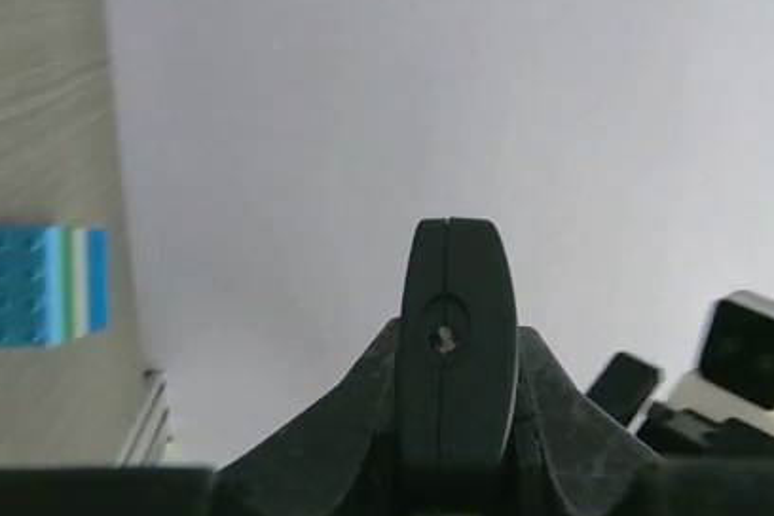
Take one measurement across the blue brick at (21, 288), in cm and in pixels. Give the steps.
Physical span ≈ 6.4 cm
Edge pixels: (21, 226), (21, 348)
Apparent span = 348 - 226 = 122 px
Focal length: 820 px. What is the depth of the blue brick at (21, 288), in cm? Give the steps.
Depth = focal length * physical span / apparent span = 820 * 6.4 / 122 = 43.0 cm
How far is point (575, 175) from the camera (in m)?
0.764
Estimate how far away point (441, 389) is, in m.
0.090
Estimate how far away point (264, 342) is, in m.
0.773
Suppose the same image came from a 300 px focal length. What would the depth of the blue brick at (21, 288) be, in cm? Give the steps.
Depth = focal length * physical span / apparent span = 300 * 6.4 / 122 = 15.7 cm
